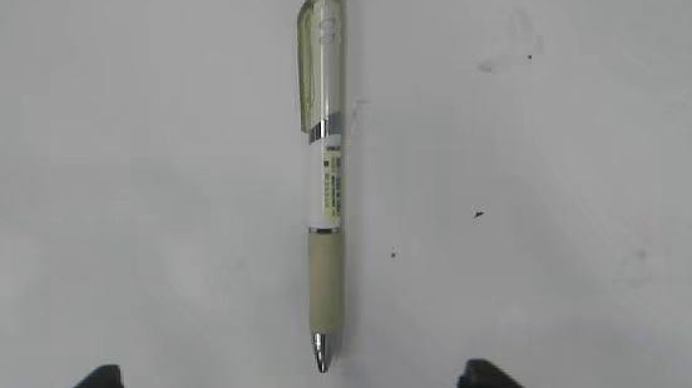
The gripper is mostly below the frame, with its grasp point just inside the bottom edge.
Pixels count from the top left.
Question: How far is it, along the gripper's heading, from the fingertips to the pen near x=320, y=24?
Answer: around 0.126 metres

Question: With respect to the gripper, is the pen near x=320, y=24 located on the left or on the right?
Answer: right

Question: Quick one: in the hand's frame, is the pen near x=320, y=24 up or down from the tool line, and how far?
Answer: up 0.056 metres

